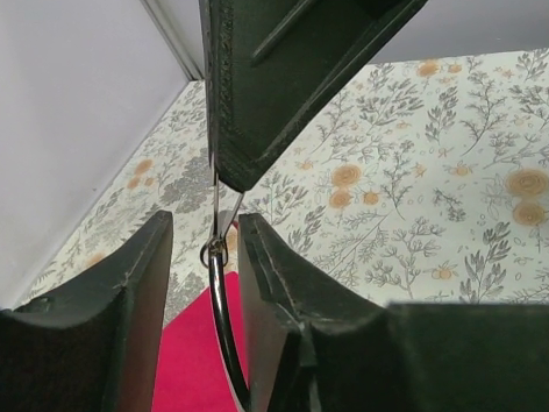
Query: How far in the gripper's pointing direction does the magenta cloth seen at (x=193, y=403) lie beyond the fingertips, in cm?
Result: 2.7
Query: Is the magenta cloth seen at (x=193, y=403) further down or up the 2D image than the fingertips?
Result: down
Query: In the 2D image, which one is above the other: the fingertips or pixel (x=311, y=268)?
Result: the fingertips
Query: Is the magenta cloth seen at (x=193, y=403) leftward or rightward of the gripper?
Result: left
